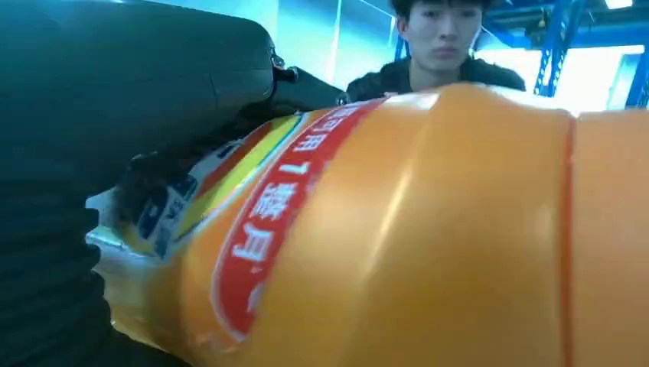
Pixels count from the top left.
how far is point (517,85) from point (409,74) in real life
Report lengths in inches.

8.5in

Tell me the distance from the viewpoint to point (409,74). Report lengths in inches.

28.4in

What's the depth to point (517,85) (inches)?

25.5in

Please tell me the depth of point (471,27) as seen from the camera. Report lengths in inches.

22.7in

